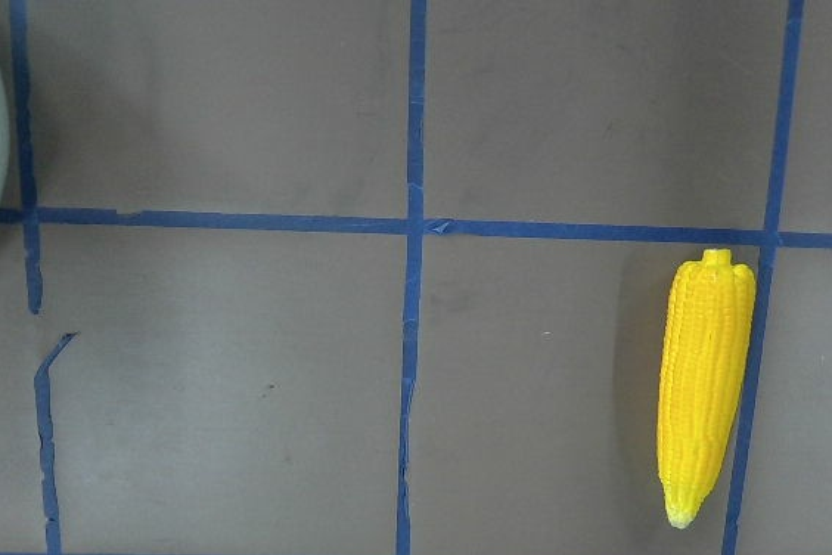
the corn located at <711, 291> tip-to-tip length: 18.7 cm
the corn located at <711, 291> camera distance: 41.5 cm
